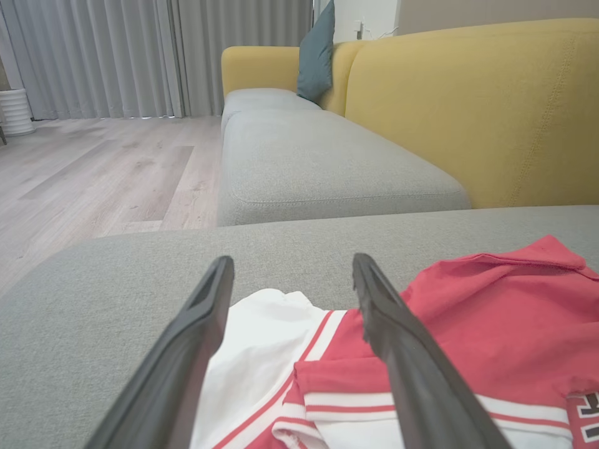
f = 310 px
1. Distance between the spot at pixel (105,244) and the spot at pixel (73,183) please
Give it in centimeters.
Straight line: 149.1 centimeters.
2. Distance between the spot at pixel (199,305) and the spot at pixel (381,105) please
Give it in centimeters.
Straight line: 124.7 centimeters.
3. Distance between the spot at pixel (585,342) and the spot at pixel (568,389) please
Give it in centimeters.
Straight line: 4.9 centimeters.
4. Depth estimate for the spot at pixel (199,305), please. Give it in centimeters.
7.8 centimeters from the camera.
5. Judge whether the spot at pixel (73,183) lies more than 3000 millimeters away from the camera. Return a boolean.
False
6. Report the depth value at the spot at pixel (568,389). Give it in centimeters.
Its depth is about 18.5 centimeters.
